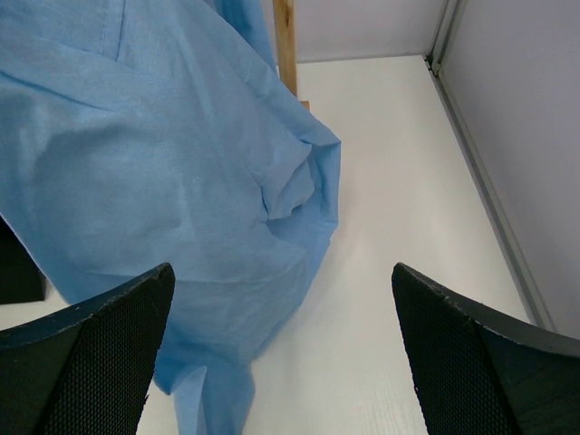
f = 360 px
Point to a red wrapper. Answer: I can't spot any red wrapper.
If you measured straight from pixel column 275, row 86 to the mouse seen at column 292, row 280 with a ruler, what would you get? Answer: I'd need a view that shows the mouse, and this one doesn't.
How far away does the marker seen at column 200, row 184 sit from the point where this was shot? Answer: I can't see the marker here.
